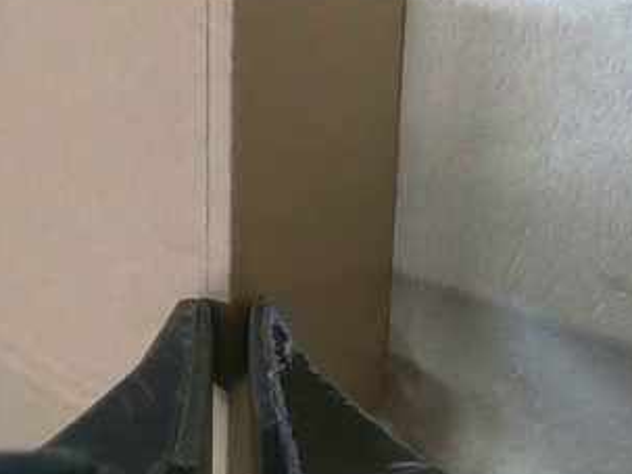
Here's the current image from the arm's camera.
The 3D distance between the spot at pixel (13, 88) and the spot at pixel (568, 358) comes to 0.127 metres.
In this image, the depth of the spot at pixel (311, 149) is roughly 0.151 metres.
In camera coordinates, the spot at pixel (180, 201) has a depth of 0.144 metres.
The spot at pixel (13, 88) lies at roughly 0.175 metres from the camera.
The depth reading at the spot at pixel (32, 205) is 0.179 metres.
